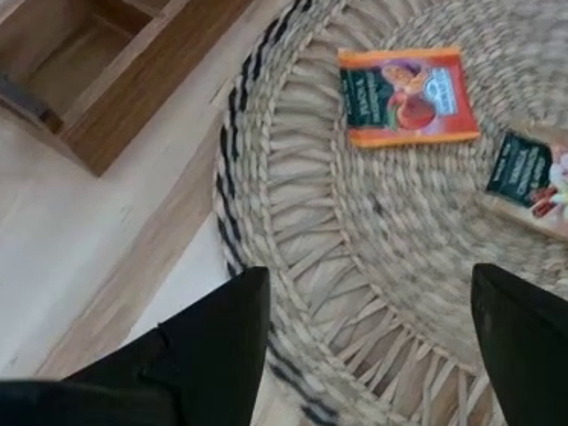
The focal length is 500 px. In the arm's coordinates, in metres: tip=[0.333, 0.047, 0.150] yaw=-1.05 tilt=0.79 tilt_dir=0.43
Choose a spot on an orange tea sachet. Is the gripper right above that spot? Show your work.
Orange tea sachet: at (405, 93)
Going straight down, the gripper lands at: (326, 368)
Gap right in the picture ≈ 0.045 m
Gap up in the picture ≈ 0.151 m
Picture right, in the arm's axes = (cos(yaw), sin(yaw)) = (cos(-1.05), sin(-1.05)) = (0.498, -0.867)
Picture up, in the arm's axes = (-sin(yaw), cos(yaw)) = (0.867, 0.498)
Move = gap right × picture right + gap up × picture up = 0.045 × (0.498, -0.867) + 0.151 × (0.867, 0.498) = (0.153, 0.036) m
New position = tip + move = (0.333, 0.047) + (0.153, 0.036) = (0.486, 0.083) m
Length of the move = √(0.153² + 0.036²) = 0.157 m
Lined up (within 0.02 m)? 0.157 ≥ 0.02, so no
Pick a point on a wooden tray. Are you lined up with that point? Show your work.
Wooden tray: at (79, 55)
Going straight down, the gripper lands at: (326, 368)
Gap right in the picture ≈ -0.147 m
Gap up in the picture ≈ 0.174 m
Picture right, in the arm's axes = (cos(yaw), sin(yaw)) = (cos(-1.05), sin(-1.05)) = (0.498, -0.867)
Picture up, in the arm's axes = (-sin(yaw), cos(yaw)) = (0.867, 0.498)
Move = gap right × picture right + gap up × picture up = -0.147 × (0.498, -0.867) + 0.174 × (0.867, 0.498) = (0.078, 0.214) m
New position = tip + move = (0.333, 0.047) + (0.078, 0.214) = (0.411, 0.261) m
Length of the move = √(0.078² + 0.214²) = 0.228 m
Lined up (within 0.02 m)? 0.228 ≥ 0.02, so no
